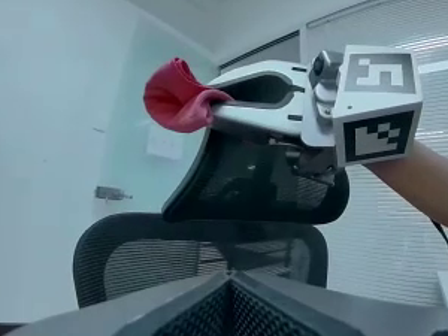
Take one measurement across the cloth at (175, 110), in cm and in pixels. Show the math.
Physical size ~ 5.3 cm
Edges: (163, 128), (199, 80)
Size in the image = sqrt((199 - 163)**2 + (128 - 80)**2) = 60 px
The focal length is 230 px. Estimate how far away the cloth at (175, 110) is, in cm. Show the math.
Depth = focal length * physical size / size in the image = 230 * 5.3 / 60 = 20.3 cm
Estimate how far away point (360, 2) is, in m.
1.175
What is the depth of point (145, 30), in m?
1.638
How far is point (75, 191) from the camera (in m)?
1.247
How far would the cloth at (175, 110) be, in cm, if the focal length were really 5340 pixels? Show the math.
Depth = focal length * physical size / size in the image = 5340 * 5.3 / 60 = 471.7 cm
